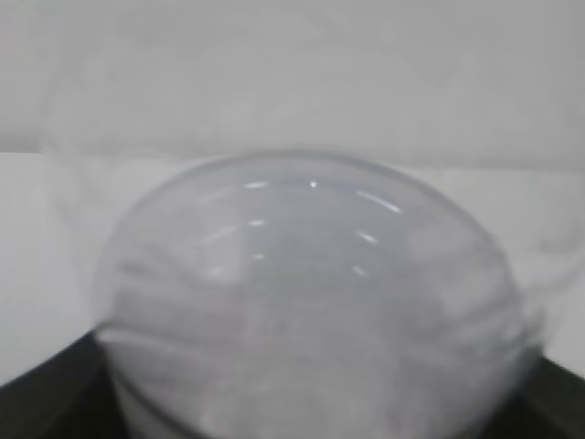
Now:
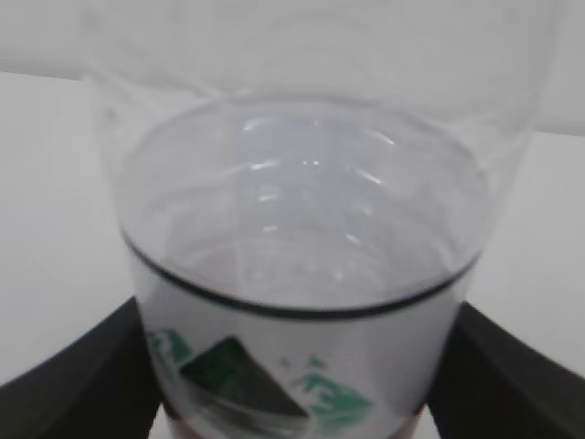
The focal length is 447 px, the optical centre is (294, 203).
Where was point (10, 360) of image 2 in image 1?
out of view
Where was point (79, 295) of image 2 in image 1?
out of view
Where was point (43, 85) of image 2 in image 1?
out of view
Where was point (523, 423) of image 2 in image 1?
on the gripper
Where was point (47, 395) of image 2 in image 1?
on the gripper
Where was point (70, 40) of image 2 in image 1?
out of view
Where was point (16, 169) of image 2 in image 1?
out of view
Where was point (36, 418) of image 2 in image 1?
on the gripper
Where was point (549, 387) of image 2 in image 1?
on the gripper
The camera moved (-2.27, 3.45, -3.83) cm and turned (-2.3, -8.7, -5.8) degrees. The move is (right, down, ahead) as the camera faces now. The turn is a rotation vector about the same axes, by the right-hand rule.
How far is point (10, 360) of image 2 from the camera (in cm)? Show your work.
Same point in image 1: out of view, so can't triangulate
Depth: about 18.6 cm
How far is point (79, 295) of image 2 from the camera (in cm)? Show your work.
Same point in image 1: out of view, so can't triangulate
Depth: about 21.5 cm
